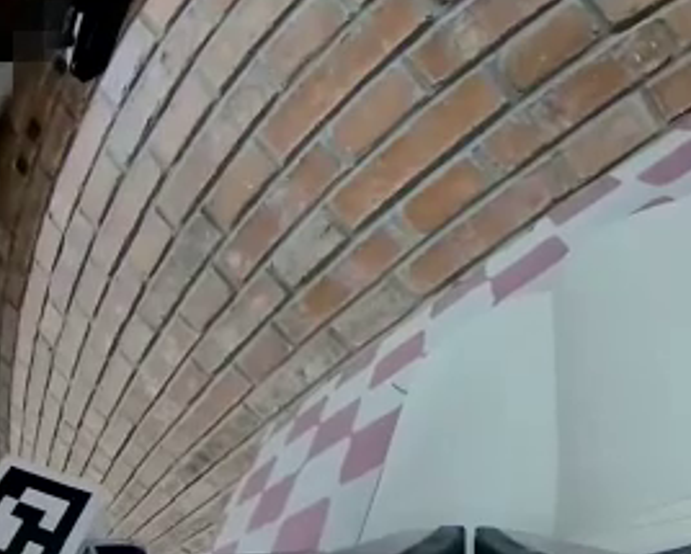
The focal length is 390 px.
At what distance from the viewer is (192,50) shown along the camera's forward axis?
45.7cm

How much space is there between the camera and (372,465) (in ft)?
0.96

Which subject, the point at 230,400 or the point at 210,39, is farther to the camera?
the point at 230,400

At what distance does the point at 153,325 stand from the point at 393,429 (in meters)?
0.50

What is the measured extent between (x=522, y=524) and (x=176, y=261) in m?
0.56

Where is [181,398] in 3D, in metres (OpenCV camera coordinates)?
(-0.307, 0.211, 0.710)

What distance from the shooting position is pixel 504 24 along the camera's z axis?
0.34 m

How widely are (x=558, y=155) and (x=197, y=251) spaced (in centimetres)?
47.8

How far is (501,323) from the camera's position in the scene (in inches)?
11.37

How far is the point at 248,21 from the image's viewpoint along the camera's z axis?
1.391ft

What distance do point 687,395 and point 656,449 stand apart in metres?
0.03

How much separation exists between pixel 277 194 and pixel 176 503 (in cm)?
86.1

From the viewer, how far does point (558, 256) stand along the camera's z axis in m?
0.31

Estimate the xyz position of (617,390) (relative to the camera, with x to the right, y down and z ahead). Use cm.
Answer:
(12.5, 5.2, 14.7)

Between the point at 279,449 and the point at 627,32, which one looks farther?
the point at 279,449

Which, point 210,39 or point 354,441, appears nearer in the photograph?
point 354,441

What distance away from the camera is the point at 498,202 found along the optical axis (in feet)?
1.35

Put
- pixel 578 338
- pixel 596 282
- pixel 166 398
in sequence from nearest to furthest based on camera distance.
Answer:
1. pixel 578 338
2. pixel 596 282
3. pixel 166 398

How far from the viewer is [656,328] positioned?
0.503ft

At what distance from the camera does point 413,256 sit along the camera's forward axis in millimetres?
470

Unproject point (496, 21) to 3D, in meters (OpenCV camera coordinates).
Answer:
(0.134, -0.263, 0.345)

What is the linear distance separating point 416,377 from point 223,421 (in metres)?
0.50

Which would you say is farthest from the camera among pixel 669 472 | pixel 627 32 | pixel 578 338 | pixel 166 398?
pixel 166 398
